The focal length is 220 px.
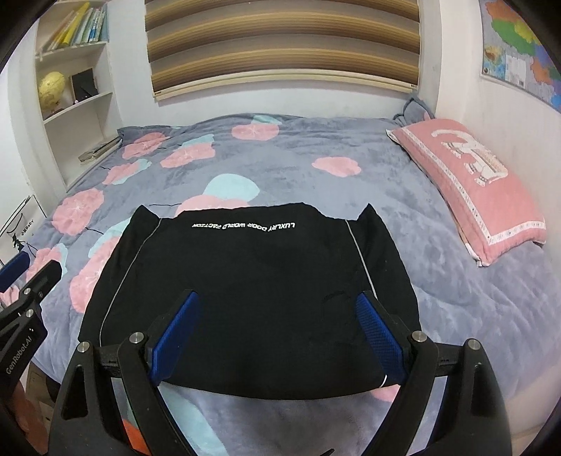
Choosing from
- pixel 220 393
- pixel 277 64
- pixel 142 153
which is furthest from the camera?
pixel 142 153

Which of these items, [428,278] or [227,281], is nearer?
[227,281]

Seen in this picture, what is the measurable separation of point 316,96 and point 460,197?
32.47 inches

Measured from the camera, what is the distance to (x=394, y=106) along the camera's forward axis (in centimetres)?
89.8

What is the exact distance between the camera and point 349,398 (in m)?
0.202

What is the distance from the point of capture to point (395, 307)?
245 mm

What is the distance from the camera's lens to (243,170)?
0.677 meters

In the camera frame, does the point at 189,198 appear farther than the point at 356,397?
Yes

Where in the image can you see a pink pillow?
[469, 186]

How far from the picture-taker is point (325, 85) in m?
0.875

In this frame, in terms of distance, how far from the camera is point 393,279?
0.274 m

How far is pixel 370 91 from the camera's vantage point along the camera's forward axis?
863mm

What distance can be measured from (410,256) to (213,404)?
0.429 metres

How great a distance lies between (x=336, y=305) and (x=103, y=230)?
0.647 meters

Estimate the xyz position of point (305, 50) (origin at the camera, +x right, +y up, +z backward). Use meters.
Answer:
(0.118, 0.855, -0.737)

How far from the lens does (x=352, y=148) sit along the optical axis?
2.530ft

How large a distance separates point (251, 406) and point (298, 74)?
45.72 inches

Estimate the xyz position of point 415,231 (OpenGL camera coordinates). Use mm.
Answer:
(312, 5, -431)
